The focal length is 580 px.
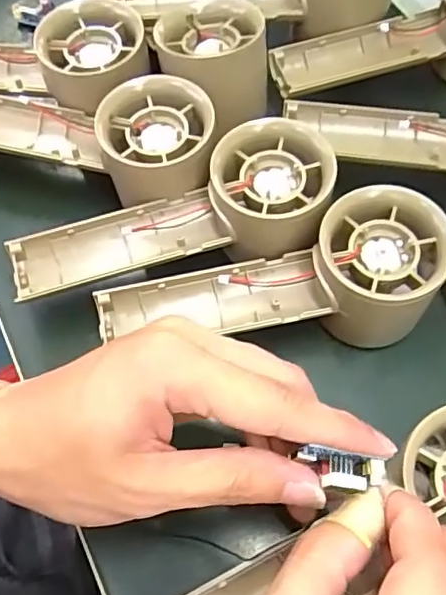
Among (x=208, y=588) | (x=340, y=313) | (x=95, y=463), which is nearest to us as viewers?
(x=95, y=463)

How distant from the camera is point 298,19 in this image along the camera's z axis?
0.347 meters

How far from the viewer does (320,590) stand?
170 millimetres

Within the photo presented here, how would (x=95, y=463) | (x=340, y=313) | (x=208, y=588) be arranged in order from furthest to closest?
(x=340, y=313)
(x=208, y=588)
(x=95, y=463)

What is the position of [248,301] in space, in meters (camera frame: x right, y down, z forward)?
(0.012, 0.003, 0.273)

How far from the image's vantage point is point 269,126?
0.282 metres

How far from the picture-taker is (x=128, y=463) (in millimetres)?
185

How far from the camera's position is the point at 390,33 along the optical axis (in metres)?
0.339

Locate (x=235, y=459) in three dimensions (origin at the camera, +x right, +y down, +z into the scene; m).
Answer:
(0.004, 0.055, 0.193)

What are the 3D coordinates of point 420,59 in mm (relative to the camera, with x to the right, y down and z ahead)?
(110, -131, 329)

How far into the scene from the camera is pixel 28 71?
1.129 feet

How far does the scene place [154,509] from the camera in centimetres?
18.7

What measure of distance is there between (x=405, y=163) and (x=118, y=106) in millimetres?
147

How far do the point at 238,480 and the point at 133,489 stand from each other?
0.034 metres

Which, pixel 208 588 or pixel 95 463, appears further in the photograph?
pixel 208 588

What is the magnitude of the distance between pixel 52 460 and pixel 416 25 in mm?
308

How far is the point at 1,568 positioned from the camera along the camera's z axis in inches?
14.33

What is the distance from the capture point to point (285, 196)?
27.2 cm

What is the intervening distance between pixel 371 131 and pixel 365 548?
8.74 inches

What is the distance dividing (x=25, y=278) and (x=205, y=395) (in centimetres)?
14.6

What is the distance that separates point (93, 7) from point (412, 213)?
0.206 meters

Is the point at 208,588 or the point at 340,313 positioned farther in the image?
the point at 340,313
